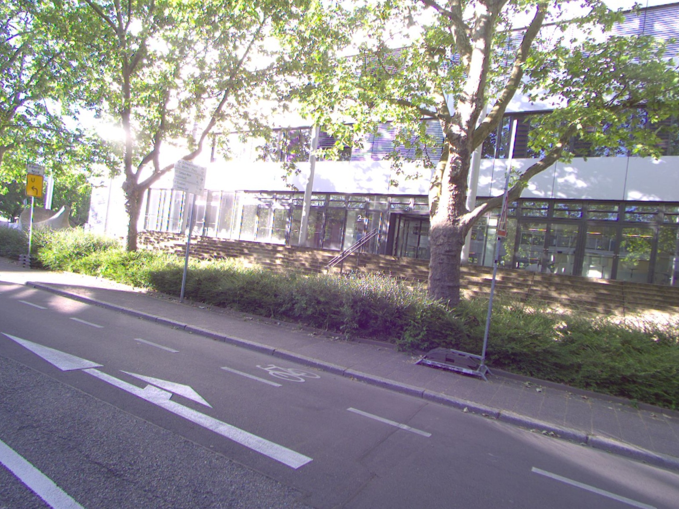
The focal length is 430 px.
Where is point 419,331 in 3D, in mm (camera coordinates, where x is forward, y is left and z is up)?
(8234, -1497, -1404)

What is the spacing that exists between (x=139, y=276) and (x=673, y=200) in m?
19.3

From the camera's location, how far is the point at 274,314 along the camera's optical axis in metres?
9.99

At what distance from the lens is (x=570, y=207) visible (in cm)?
2326

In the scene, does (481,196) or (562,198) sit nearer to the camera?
(562,198)

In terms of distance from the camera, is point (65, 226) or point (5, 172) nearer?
point (65, 226)

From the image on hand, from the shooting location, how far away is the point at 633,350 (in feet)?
25.1

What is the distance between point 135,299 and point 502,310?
8.81 metres

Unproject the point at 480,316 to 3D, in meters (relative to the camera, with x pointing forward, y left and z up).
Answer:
(8.71, -2.77, -1.18)

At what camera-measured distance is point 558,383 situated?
7.22 m

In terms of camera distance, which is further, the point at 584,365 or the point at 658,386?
the point at 584,365

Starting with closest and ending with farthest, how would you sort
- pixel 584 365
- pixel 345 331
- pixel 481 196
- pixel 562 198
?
pixel 584 365, pixel 345 331, pixel 562 198, pixel 481 196

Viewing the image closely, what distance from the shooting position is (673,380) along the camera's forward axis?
22.2 feet

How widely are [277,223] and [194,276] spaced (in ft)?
61.5

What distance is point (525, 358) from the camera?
7478mm

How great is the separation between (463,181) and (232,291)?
594 cm

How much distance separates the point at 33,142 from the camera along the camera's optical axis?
19.5 metres

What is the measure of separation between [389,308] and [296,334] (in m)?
1.99

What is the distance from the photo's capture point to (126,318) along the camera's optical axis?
8864 millimetres

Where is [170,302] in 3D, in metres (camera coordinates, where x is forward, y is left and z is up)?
(10.97, 4.40, -1.21)

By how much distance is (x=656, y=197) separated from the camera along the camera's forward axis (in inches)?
690

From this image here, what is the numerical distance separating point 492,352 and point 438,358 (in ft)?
3.42

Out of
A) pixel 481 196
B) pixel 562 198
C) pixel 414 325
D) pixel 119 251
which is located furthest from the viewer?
pixel 481 196
